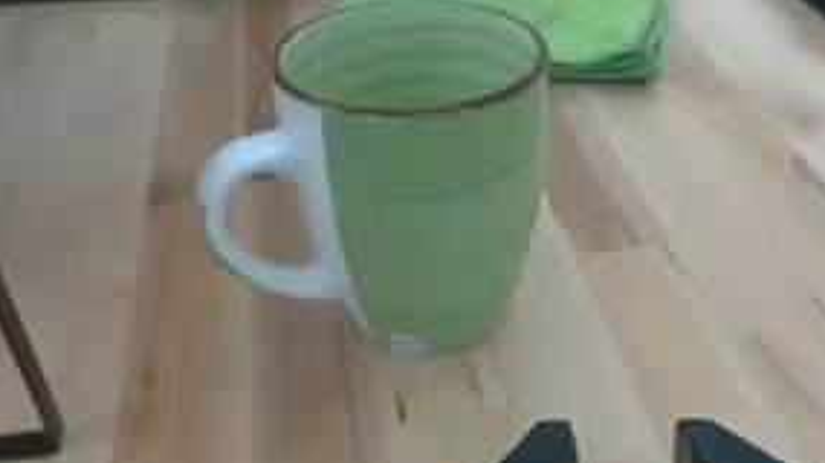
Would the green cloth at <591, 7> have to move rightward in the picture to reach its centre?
no
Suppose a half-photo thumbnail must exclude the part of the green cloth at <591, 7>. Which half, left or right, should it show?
left
